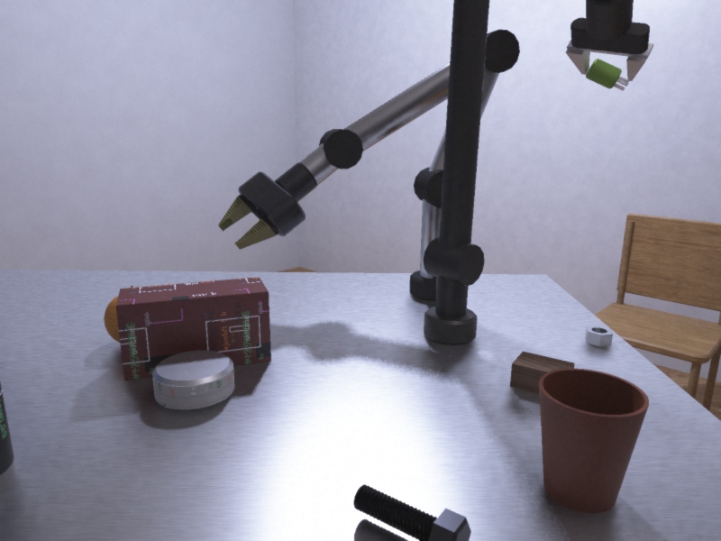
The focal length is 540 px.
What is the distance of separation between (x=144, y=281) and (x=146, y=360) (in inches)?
16.75

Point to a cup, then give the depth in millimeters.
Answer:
(588,438), 399 millimeters

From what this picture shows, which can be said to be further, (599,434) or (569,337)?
(569,337)

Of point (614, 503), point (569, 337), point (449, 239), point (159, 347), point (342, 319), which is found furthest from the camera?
point (342, 319)

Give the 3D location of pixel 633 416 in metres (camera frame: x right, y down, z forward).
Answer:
(0.196, 0.105, 0.391)

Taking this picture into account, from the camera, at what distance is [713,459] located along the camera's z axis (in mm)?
493

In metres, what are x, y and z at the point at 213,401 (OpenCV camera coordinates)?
(-0.155, 0.138, 0.572)

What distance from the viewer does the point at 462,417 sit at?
0.559 metres

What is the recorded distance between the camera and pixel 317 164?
86.7cm

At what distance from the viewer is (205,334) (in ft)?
2.132

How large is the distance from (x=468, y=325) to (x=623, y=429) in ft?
1.138

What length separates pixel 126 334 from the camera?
0.619 m

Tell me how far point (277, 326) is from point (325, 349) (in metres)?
0.112

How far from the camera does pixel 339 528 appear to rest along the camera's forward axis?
1.329 feet

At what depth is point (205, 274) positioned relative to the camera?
107.3cm

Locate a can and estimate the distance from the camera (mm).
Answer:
[193, 380], 559 mm

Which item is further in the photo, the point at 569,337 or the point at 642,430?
the point at 569,337

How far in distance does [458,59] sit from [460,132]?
0.086m

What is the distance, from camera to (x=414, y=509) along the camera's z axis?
1.284ft

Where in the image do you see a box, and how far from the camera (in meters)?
(193, 323), 0.642 meters

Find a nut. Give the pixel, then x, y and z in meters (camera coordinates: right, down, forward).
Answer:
[598, 335], at (0.323, 0.089, 0.738)
